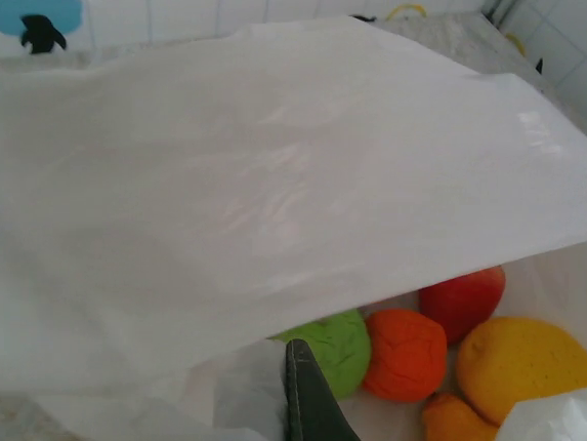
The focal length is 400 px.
Find the distance between the red apple at (462,302) and the camera. Use m.

0.293 m

Find the distance between the orange citrus ball at (404,353) and the camera. Use m.

0.250 m

Find the distance between the point at (513,49) and the camera. Use m.

0.564 m

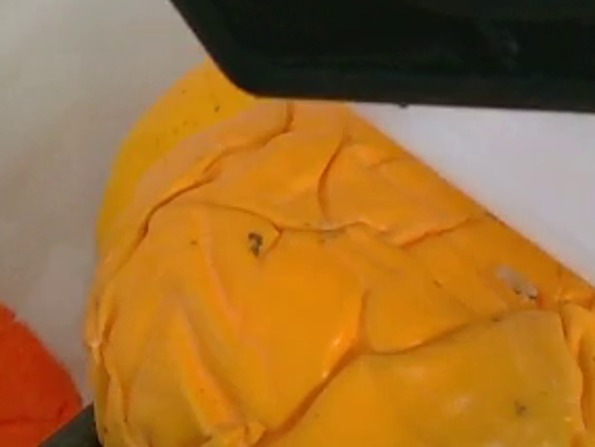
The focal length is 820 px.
Find the distance between the yellow-orange fruit at (372,406) and the camera. Use m.

0.069 m

Find the distance between the point at (243,339) and the camera. Use m.

0.074 m

Find the distance between the point at (583,293) and the camera. Use m.

0.078 m

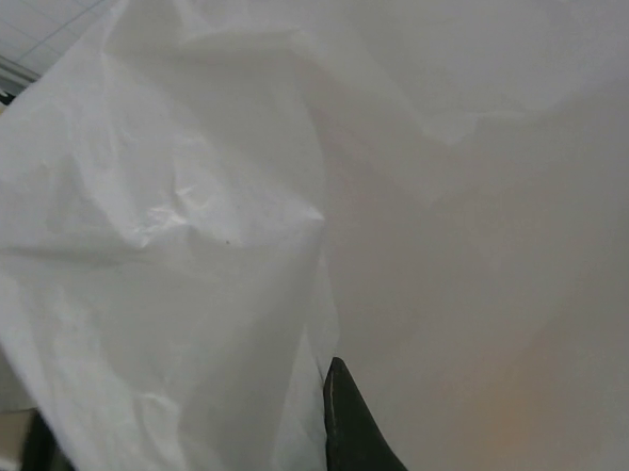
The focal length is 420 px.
Find the distance between the point at (483,434) and the camera. Use m.

0.204 m

Find the distance between the point at (502,75) and the camera. Use m.

0.244 m

Find the distance between the point at (509,335) and the camera. Use m.

0.209 m

